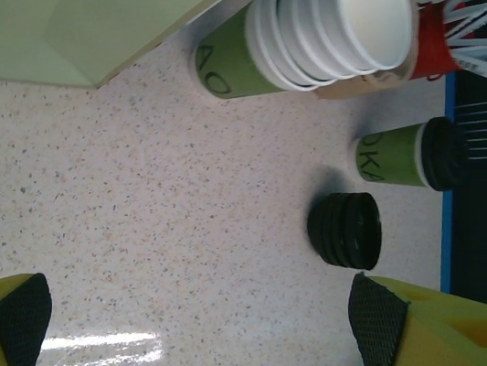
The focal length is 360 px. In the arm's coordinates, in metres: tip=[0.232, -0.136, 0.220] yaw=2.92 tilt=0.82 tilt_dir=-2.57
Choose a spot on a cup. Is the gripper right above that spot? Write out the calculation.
Cup: at (425, 154)
Spot straight below the gripper: (31, 225)
Offset right in the image: about 0.391 m
Offset up in the image: about 0.069 m
Image right, in the arm's axes = (cos(yaw), sin(yaw)) = (cos(2.92), sin(2.92)) = (-0.976, 0.220)
Image up, in the arm's axes = (-sin(yaw), cos(yaw)) = (-0.220, -0.976)
Move = offset right * image right + offset up * image up = 0.391 * (-0.976, 0.220) + 0.069 * (-0.220, -0.976) = (-0.397, 0.019) m
New position = tip + move = (0.232, -0.136) + (-0.397, 0.019) = (-0.165, -0.117) m
Distance to move = sqrt((-0.397)^2 + 0.019^2) = 0.397 m
Lined up (within 0.02 m)? 0.397 >= 0.02, so no
